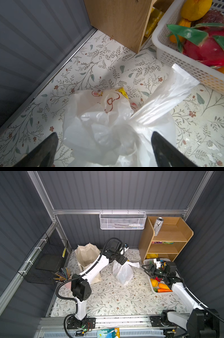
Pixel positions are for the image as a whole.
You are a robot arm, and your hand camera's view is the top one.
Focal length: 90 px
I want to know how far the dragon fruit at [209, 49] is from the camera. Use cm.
The dragon fruit at [209, 49] sits about 26.3 centimetres away.
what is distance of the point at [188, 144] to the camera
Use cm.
27.8 centimetres from the camera.
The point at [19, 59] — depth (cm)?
28.5 centimetres from the camera.
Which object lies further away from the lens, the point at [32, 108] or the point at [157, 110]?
The point at [32, 108], I'd say.
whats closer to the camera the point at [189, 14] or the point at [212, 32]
The nearer one is the point at [212, 32].
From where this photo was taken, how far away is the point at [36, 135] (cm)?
Approximately 32.0 centimetres.
